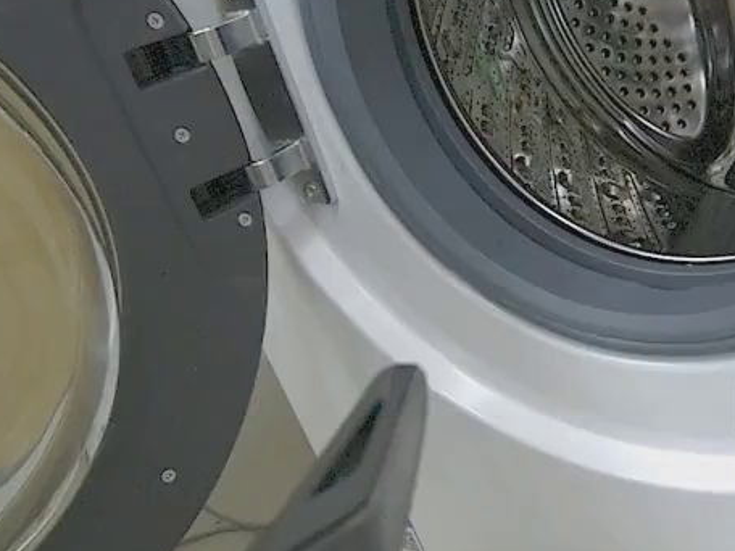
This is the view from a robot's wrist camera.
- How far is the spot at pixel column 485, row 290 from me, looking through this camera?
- Somewhere near 0.468 metres.
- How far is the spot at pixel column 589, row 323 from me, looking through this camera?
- Somewhere near 0.431 metres.
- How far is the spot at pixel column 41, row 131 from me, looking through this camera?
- Somewhere near 0.413 metres.
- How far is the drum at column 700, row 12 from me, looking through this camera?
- Somewhere near 0.661 metres.
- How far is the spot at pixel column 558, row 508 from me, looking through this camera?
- Somewhere near 0.503 metres.
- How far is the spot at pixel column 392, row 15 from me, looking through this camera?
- Somewhere near 0.462 metres.
